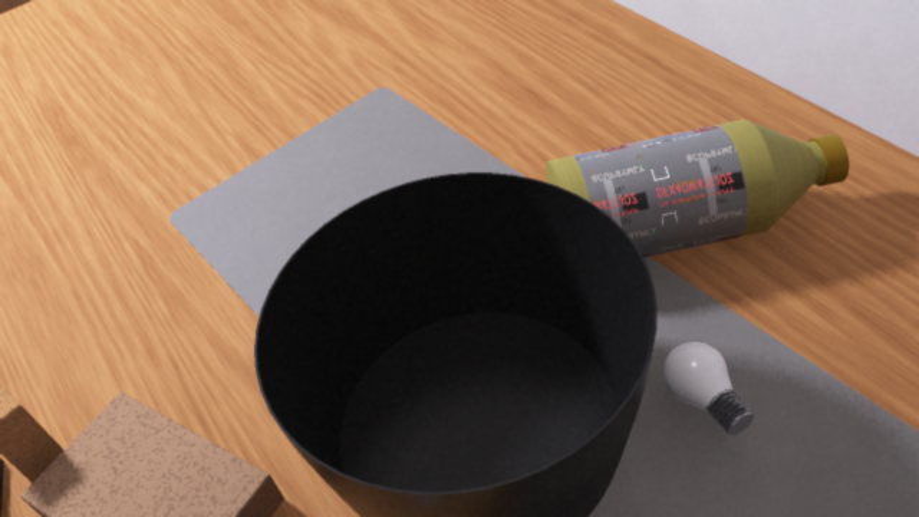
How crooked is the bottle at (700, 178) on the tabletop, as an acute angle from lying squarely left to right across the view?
9 deg
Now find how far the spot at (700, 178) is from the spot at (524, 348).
5.5 inches
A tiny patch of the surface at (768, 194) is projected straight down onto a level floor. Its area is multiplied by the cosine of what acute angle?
66 deg
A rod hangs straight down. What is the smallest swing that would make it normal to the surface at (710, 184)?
44 deg
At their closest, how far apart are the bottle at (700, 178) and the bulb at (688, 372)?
2.6 inches
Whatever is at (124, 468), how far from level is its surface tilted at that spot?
0 deg
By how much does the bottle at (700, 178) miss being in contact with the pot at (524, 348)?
0.9 inches
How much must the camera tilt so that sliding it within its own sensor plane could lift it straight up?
47 deg
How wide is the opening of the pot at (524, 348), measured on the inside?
7.2 inches
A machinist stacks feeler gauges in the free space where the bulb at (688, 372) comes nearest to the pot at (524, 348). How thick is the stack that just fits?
0.9 inches
